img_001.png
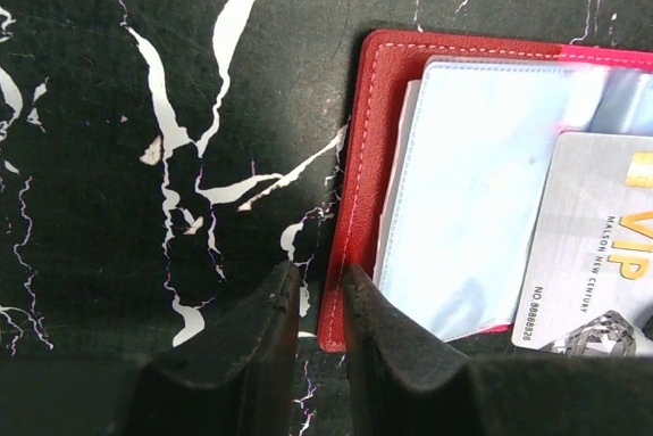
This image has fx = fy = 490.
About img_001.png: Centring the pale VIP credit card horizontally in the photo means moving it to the left.
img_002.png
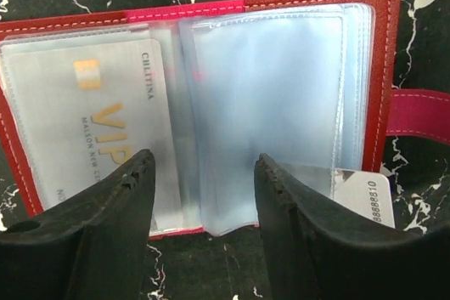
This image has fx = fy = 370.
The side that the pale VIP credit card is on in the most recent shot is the left.
